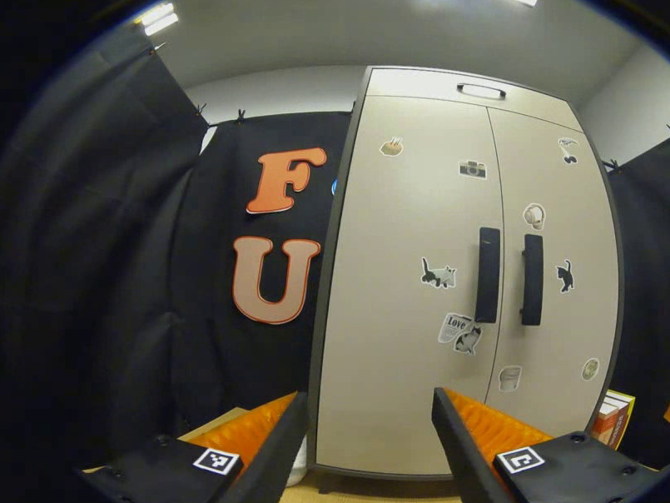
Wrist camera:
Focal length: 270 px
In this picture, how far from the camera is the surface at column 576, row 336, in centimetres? 27.0 cm
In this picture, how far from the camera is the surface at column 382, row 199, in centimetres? 40.1 cm
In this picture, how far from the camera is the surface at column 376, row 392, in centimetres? 33.5 cm
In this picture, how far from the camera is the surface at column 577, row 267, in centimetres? 29.5 cm
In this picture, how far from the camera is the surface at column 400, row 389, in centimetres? 32.8 cm
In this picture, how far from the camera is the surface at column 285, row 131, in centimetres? 104.8 cm
